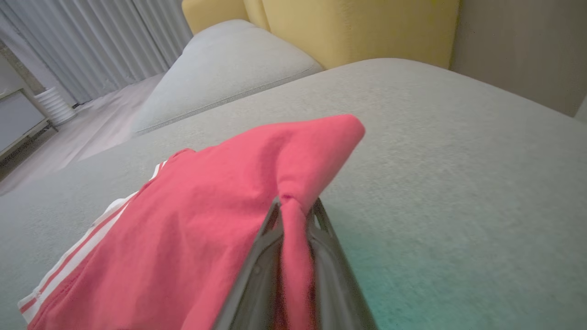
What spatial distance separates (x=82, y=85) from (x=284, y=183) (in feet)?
14.15

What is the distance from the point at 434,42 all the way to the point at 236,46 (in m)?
0.70

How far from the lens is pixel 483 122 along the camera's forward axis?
210 millimetres

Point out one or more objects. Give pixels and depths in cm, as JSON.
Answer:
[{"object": "red cloth", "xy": [220, 220], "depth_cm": 10.4}]

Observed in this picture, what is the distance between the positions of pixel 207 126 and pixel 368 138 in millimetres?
227

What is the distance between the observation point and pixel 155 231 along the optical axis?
120 millimetres

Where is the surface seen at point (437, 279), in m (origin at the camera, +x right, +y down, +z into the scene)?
(0.083, 0.055, 0.129)

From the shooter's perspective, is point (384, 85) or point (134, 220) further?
point (384, 85)

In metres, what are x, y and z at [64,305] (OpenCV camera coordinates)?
(-0.140, 0.075, 0.131)

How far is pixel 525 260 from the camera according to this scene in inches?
4.75

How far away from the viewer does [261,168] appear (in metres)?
0.11

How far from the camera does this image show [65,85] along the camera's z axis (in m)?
2.93

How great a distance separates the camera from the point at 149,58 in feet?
9.91

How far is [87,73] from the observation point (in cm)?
292.2

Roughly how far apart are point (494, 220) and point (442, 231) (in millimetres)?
33

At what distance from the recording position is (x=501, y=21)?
17.36 inches

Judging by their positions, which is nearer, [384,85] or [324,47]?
[384,85]
